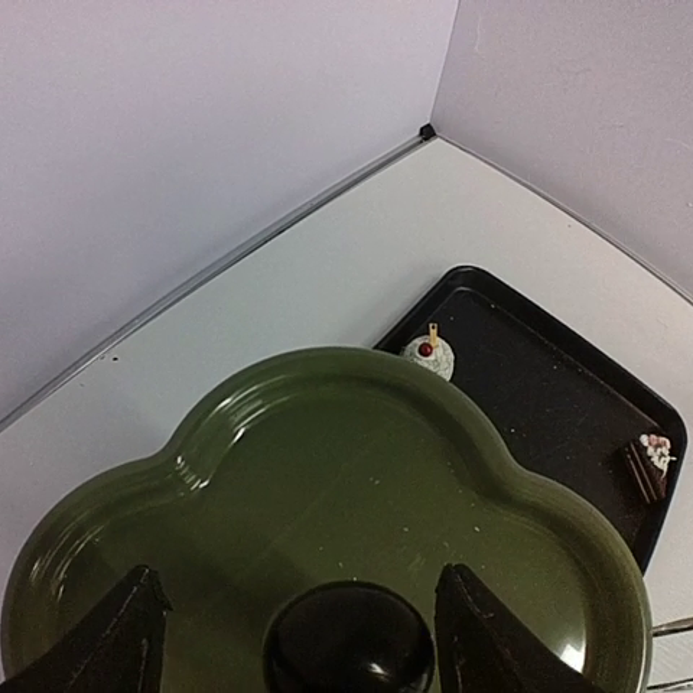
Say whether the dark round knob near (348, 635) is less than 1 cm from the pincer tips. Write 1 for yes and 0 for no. 0
